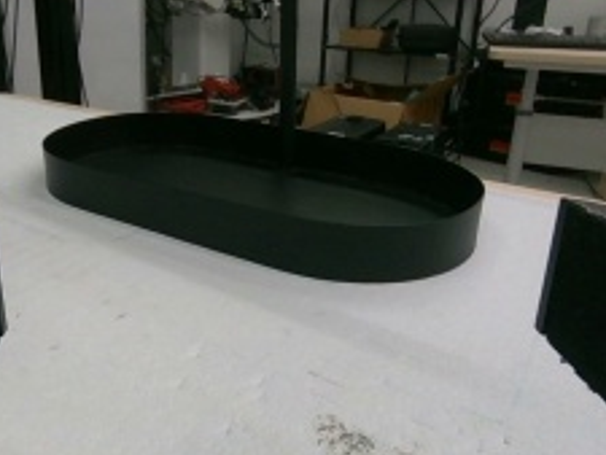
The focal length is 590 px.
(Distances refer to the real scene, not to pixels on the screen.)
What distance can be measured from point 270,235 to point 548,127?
171.8 centimetres

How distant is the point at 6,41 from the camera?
1.461 m

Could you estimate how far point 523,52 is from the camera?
1.394 meters

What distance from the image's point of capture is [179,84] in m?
3.457

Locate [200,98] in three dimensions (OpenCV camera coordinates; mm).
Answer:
(-576, -726, 3217)

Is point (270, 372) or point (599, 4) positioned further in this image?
point (599, 4)

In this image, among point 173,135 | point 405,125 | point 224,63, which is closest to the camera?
point 173,135

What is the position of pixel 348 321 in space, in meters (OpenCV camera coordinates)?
(0.018, 0.040, 0.256)

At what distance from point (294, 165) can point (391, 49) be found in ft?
9.057

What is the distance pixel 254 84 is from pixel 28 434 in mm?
3531

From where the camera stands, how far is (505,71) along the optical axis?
2.583 metres

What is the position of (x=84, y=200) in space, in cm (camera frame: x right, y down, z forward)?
(-13.4, -1.6, 34.6)

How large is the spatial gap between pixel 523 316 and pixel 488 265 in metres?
0.050

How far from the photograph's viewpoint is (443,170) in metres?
0.388

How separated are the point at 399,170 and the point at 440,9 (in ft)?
10.031

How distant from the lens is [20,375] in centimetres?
20.2

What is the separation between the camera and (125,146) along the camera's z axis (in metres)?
0.468

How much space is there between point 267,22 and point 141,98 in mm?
1036

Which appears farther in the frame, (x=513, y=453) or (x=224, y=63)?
(x=224, y=63)

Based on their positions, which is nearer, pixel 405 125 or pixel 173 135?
pixel 173 135

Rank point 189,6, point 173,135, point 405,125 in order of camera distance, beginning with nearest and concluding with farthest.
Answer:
point 173,135
point 405,125
point 189,6

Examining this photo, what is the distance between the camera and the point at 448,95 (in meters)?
2.900

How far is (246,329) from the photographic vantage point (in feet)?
0.802
